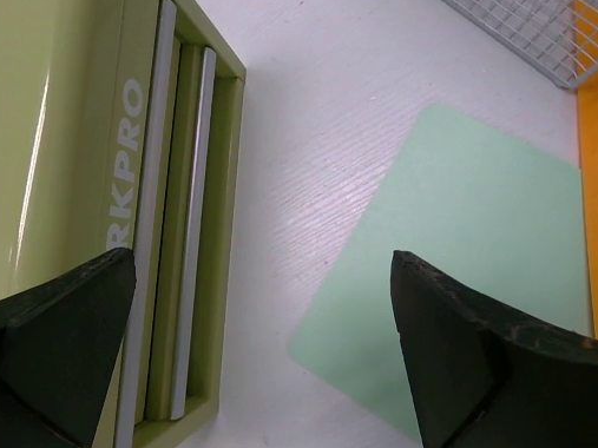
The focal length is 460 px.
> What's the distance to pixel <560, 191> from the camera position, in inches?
12.8 inches.
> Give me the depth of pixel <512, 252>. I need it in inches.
12.8 inches.
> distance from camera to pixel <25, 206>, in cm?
17.2 centimeters.
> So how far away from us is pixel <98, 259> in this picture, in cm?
12.7 centimeters.
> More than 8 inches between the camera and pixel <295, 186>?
Yes.
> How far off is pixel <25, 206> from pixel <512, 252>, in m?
0.297 meters.
